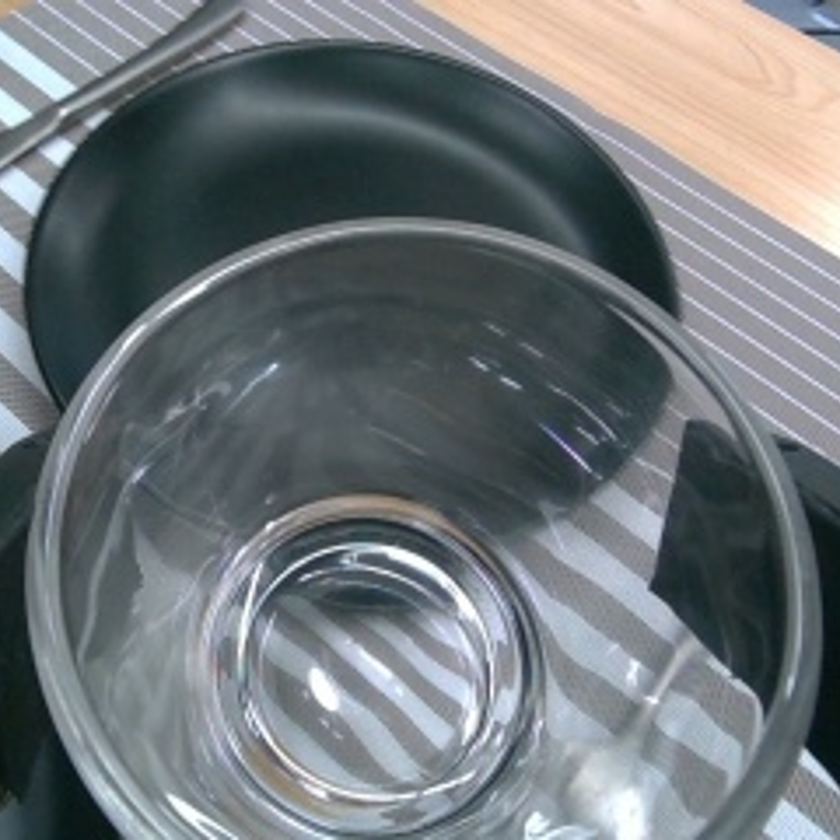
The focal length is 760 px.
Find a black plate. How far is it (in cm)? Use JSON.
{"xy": [299, 134], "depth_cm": 29.6}
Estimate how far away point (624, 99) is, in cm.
33.6
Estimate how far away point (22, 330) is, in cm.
25.9
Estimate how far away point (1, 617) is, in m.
0.070
